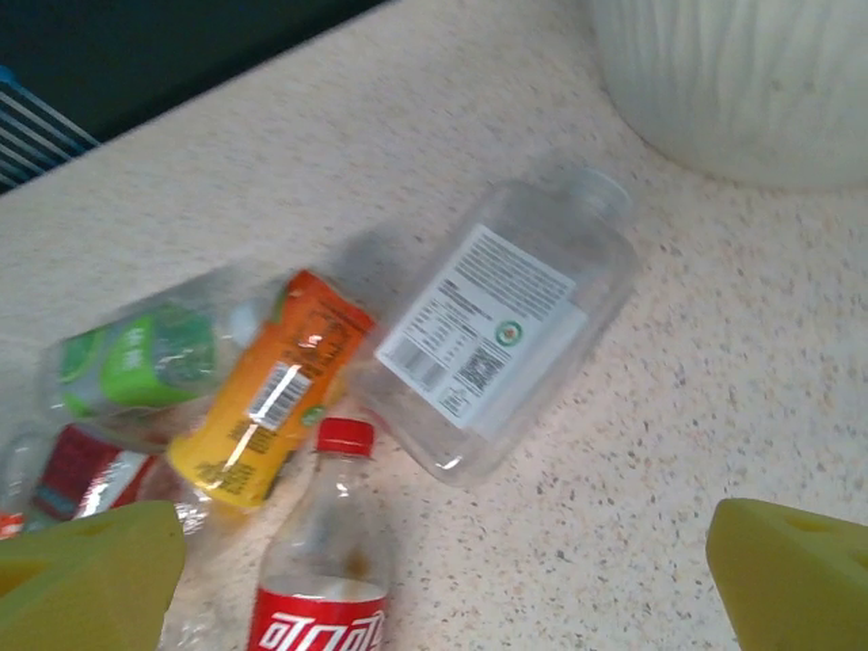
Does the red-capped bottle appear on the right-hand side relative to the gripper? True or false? false
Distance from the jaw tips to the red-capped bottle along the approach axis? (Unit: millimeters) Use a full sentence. For the fingertips to be even with the red-capped bottle, the arm must advance 104mm.
